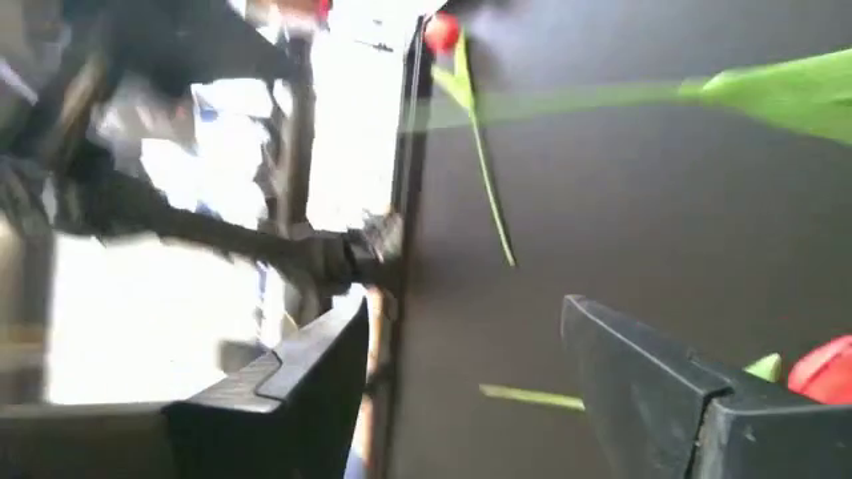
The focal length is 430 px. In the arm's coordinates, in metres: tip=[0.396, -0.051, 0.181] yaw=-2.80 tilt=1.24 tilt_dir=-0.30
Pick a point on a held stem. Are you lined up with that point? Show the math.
Held stem: pixel (559, 97)
Spot straight below the gripper: right of the picture
Gap right in the picture: about -0.162 m
Gap up in the picture: about 0.200 m
Picture right, in the arm's axes = (cos(yaw), sin(yaw)) = (cos(-2.80), sin(-2.80)) = (-0.942, -0.335)
Picture up, in the arm's axes = (-sin(yaw), cos(yaw)) = (0.335, -0.942)
Move = gap right * picture right + gap up * picture up = -0.162 * (-0.942, -0.335) + 0.200 * (0.335, -0.942) = (0.220, -0.134) m
New position = tip + move = (0.396, -0.051) + (0.220, -0.134) = (0.616, -0.185) m
Length of the move = sqrt(0.220^2 + (-0.134)^2) = 0.258 m
Lined up (within 0.02 m)? 0.258 >= 0.02, so no
